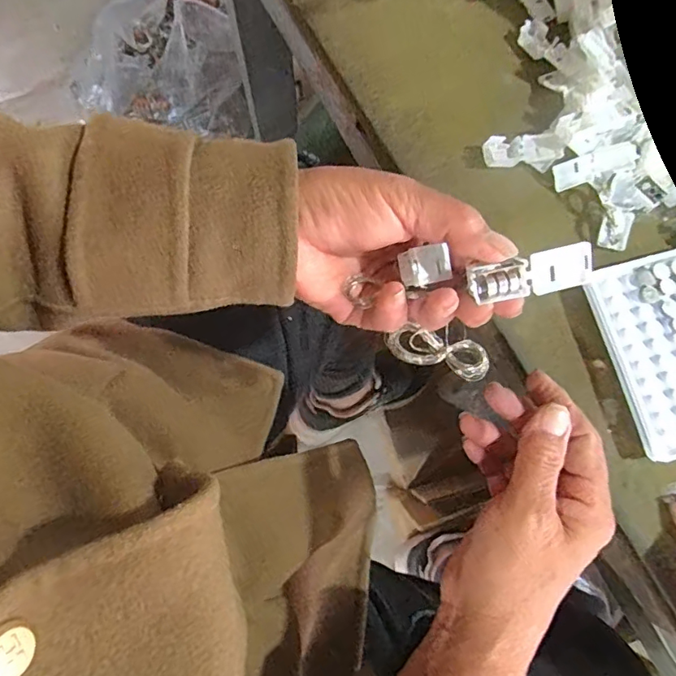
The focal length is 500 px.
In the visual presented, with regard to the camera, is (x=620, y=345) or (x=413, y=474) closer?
(x=620, y=345)

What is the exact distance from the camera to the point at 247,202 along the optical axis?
22.6 centimetres

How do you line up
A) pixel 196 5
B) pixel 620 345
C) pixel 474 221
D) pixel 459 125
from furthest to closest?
pixel 196 5 → pixel 459 125 → pixel 620 345 → pixel 474 221

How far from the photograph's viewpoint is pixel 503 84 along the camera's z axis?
0.379 m

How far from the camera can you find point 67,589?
152 mm

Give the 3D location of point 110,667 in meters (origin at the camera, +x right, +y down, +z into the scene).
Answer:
(-0.071, 0.102, 0.154)

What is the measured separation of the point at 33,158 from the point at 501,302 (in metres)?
0.220

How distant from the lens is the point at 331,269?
0.824 feet

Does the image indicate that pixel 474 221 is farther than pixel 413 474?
No

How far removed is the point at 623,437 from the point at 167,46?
3.524 feet

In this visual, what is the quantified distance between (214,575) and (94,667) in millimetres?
42

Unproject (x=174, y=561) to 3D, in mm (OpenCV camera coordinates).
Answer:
(-55, 75, 166)

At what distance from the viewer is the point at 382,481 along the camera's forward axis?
98.1 cm

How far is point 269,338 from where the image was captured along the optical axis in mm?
414

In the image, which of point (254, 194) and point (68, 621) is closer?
point (68, 621)

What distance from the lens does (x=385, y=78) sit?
1.231ft

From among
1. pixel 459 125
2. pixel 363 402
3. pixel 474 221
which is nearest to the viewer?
pixel 474 221

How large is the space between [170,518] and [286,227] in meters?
0.132

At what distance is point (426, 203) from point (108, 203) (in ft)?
0.464

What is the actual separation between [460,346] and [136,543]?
18.0 centimetres

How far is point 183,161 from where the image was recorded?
0.733 feet

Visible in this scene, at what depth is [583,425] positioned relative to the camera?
0.267 m

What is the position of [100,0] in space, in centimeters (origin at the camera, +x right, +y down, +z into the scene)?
(-48.7, -69.2, 101.5)
